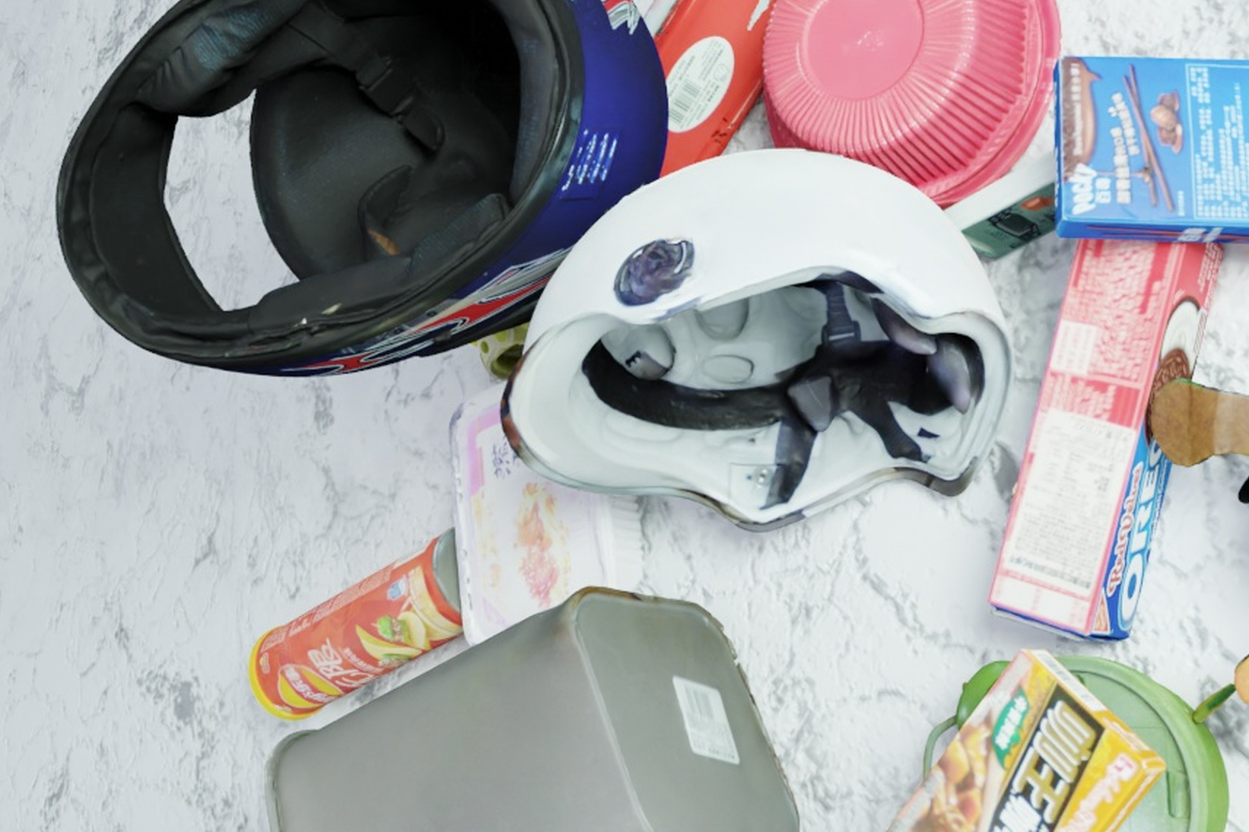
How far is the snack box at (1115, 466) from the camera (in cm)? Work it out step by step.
Edges: (1154, 242), (1057, 631)
Actual size ≈ 19.7 cm
Size in the image = sqrt((1154 - 1057)^2 + (631 - 242)^2) = 401 px
Focal length ≈ 1340 px
Depth = focal length * actual size / size in the image = 1340 * 19.7 / 401 = 65.8 cm
